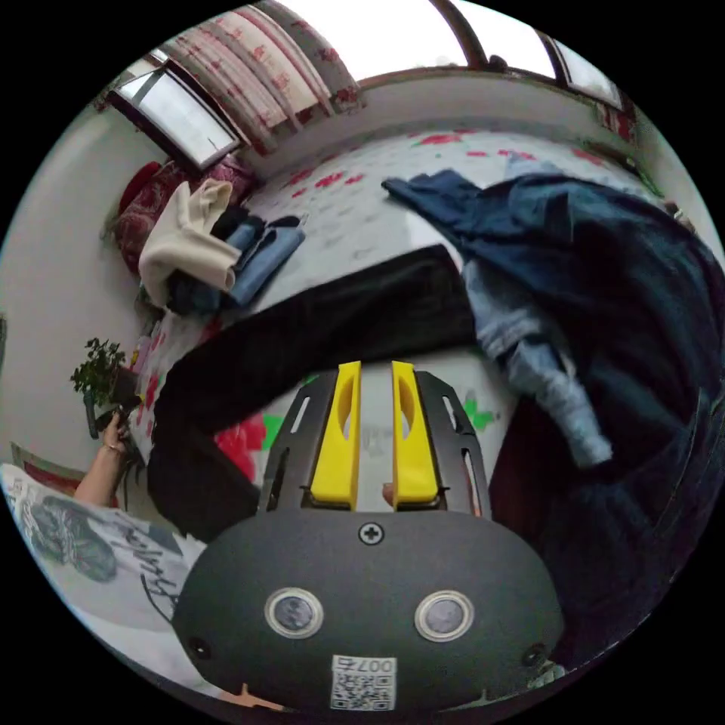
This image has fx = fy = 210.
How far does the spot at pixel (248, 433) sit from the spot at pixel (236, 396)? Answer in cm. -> 7.2cm.
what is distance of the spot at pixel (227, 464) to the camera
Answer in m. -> 0.313m.
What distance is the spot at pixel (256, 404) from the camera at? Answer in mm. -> 335mm.
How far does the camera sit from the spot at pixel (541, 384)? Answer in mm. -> 142mm.
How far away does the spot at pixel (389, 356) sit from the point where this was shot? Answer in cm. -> 27.9cm.
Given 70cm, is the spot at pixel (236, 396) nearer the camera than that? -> Yes.
